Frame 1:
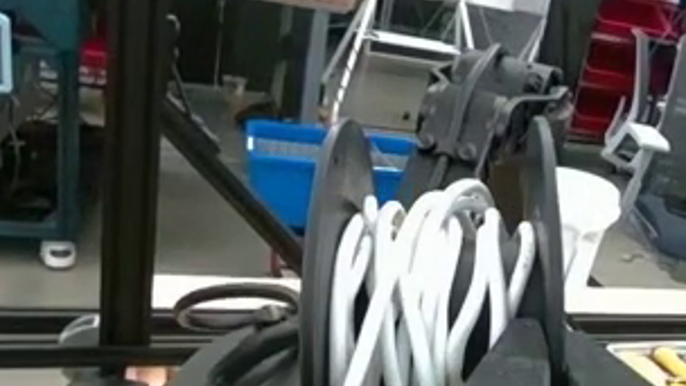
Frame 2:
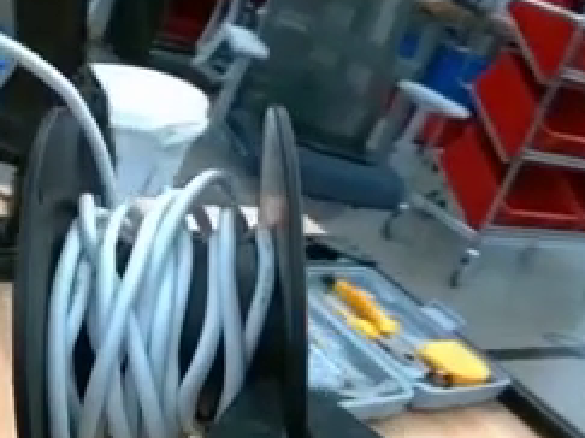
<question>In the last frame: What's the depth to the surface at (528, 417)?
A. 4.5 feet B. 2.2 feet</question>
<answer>B.</answer>
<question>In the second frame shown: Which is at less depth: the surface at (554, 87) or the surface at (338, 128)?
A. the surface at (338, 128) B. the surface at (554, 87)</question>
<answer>A.</answer>
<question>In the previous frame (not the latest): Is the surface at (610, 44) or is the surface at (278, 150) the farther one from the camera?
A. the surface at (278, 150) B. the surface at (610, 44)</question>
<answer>B.</answer>
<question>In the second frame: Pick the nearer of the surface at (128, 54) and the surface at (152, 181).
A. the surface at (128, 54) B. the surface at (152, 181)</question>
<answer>B.</answer>
